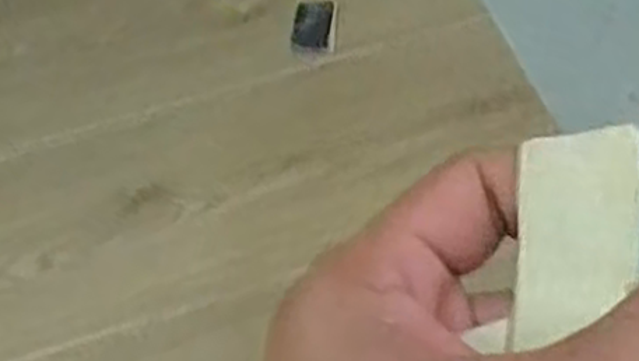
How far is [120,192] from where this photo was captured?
914mm

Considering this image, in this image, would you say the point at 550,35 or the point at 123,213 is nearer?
the point at 123,213

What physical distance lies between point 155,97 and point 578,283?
2.637 feet

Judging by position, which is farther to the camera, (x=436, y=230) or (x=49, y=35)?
(x=49, y=35)

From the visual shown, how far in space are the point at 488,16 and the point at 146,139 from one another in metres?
0.339

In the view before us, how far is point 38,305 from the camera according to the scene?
86.9 centimetres

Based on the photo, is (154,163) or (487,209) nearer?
(487,209)

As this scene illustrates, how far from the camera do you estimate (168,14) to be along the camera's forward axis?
103.5 cm

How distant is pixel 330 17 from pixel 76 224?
1.019ft

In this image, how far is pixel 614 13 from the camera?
40.82 inches

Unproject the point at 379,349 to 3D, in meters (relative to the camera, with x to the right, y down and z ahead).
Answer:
(0.011, 0.030, 0.194)

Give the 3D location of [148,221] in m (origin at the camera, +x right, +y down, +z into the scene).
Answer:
(-0.137, 0.033, 0.897)

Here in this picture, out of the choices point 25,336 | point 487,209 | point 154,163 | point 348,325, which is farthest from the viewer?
point 154,163

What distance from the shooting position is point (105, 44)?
101.3cm

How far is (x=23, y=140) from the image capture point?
3.162 feet

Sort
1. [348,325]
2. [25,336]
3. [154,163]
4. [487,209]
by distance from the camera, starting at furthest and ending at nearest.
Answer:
[154,163], [25,336], [487,209], [348,325]

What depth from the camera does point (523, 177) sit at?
22.1cm

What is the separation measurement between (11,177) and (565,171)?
0.795m

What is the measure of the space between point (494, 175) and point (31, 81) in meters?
0.841

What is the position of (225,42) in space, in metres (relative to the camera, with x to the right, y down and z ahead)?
(-0.086, -0.127, 1.021)

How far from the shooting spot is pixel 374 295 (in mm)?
207

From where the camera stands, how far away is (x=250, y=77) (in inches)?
39.21

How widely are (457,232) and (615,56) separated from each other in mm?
830
